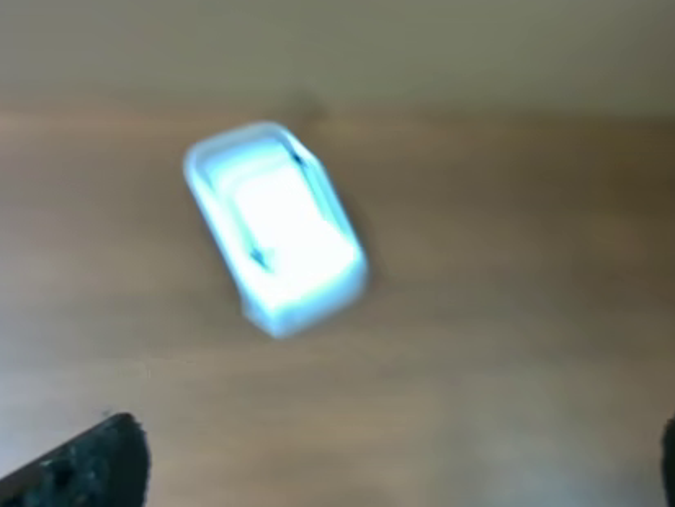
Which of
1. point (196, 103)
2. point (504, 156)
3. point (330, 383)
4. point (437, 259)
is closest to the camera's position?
point (330, 383)

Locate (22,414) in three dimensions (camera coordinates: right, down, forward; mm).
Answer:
(-207, 107, 379)

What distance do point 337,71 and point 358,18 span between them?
6.4 cm

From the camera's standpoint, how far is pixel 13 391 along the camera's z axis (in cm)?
38.4

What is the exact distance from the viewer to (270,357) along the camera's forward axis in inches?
16.52

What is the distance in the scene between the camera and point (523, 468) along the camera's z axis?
409mm

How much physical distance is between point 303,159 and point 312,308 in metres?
0.120

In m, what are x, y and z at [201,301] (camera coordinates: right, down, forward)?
(-0.104, 0.038, 0.432)

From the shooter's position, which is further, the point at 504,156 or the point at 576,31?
the point at 504,156

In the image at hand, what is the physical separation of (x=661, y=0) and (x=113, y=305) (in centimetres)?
54.1

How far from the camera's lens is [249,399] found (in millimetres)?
404

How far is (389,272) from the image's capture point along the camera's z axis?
18.37 inches

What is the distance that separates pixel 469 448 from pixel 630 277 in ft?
0.830

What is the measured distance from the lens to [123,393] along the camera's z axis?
39.4 centimetres

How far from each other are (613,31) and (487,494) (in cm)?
44.2

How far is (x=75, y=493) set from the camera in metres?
0.076

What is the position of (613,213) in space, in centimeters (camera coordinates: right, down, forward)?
(29.8, -4.3, 53.9)

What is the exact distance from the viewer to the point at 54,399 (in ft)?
1.265

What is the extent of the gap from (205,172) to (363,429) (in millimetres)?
222

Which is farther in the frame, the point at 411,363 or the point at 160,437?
the point at 411,363

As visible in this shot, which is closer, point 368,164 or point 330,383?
point 330,383

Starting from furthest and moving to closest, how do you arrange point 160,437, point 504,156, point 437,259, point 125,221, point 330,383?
point 504,156, point 437,259, point 125,221, point 330,383, point 160,437

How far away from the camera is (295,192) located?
405 mm
